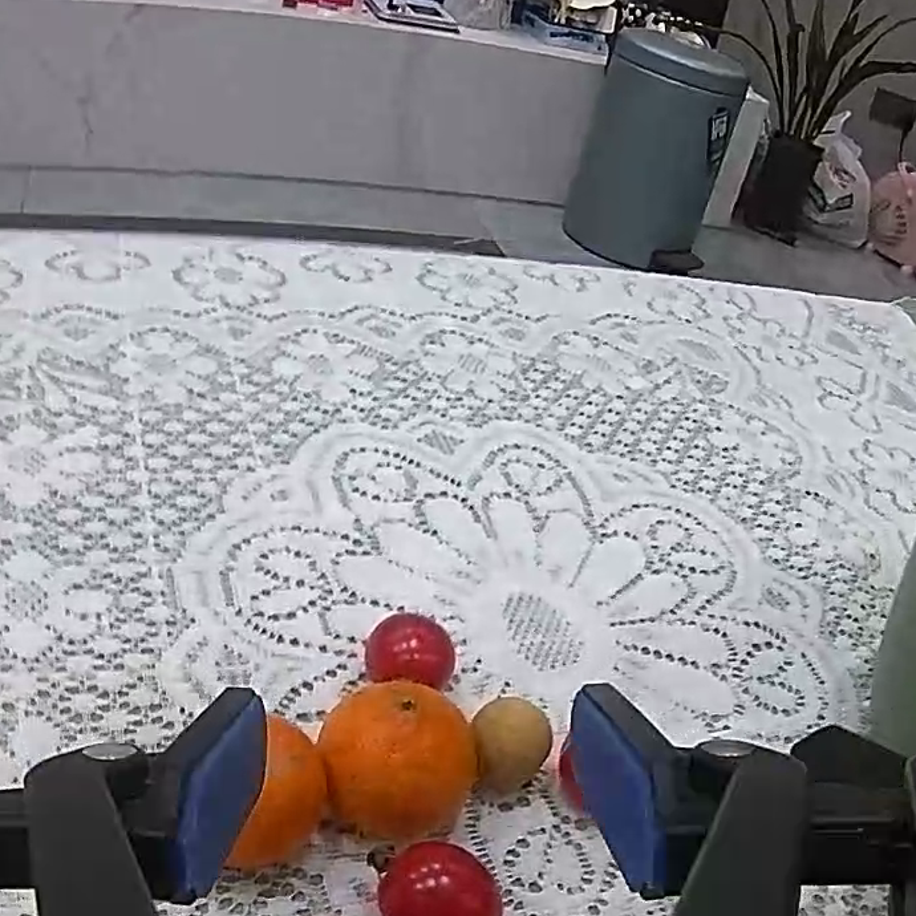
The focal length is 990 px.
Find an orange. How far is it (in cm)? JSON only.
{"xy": [400, 750], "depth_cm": 25.6}
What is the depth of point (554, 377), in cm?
50.0
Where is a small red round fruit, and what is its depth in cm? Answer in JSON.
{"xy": [437, 895], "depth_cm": 23.1}
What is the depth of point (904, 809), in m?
0.09
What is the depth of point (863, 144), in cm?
226.9
